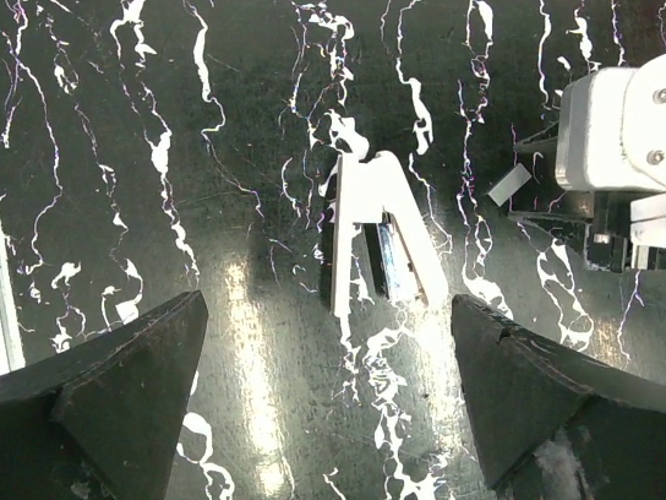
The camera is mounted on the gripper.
Query: Please estimate how far the staple strip seen at (509, 186) lies from pixel (400, 181).
Result: 8.5 cm.
Query: From the camera, how far is the stapler seen at (360, 193)?
Result: 30.0 cm.
Query: So how far away from us is the staple strip seen at (509, 186) in this picture?
Result: 33.2 cm.
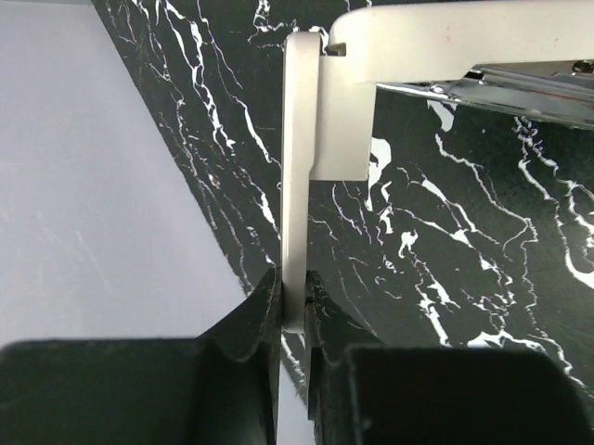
Query: Please estimate how far the shiny metal rail seen at (520, 91) lies from pixel (165, 240).
Result: 39.2 cm.
Query: From the camera, how far is pixel (178, 86)?
Result: 35.5 cm.
Query: So how far away from us is the shiny metal rail seen at (520, 91) in this picture?
Result: 11.1 cm.
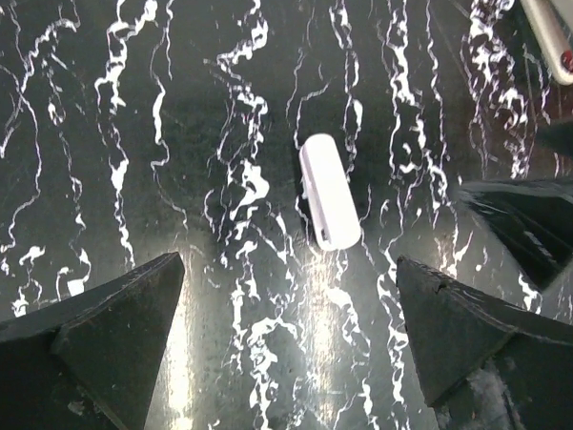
Query: Please estimate how far the stapler seen at (330, 192) lies from pixel (379, 85).
Result: 14.5 cm.
Query: From the camera, how far is the stapler seen at (330, 192)?
Result: 32.6 cm.
Query: So how far away from us is pixel (501, 347) in this picture?
Result: 7.4 cm.
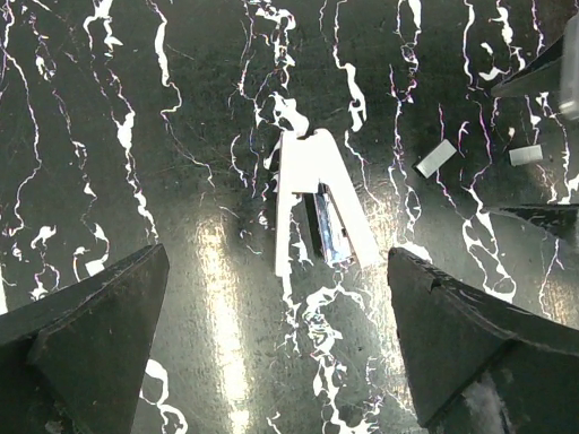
Query: Please estimate how far the stapler seen at (334, 234) lies from pixel (424, 311).
Result: 20.6 cm.
Query: From the camera, how far is the stapler seen at (334, 234)?
Result: 32.0 cm.
Query: So how far away from us is pixel (310, 7) in this picture?
Result: 33.4 cm.
